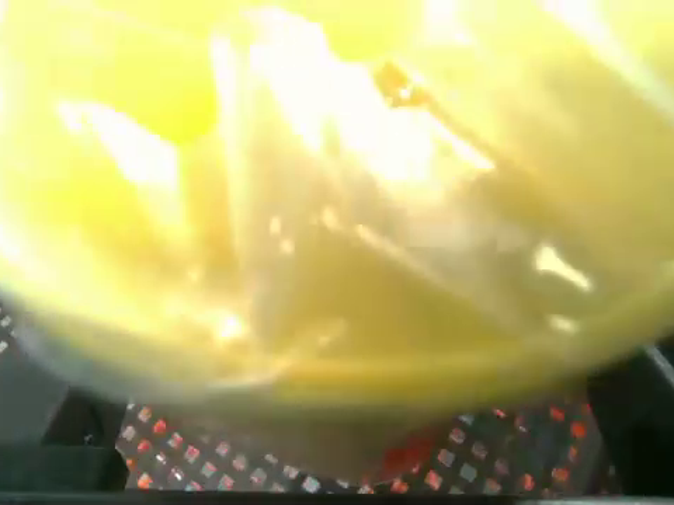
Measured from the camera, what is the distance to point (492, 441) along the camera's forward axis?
216 mm

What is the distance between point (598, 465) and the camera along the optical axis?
0.676 feet

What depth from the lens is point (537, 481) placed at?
0.205m

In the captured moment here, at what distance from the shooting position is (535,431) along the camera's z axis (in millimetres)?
215

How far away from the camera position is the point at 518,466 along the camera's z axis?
0.209m
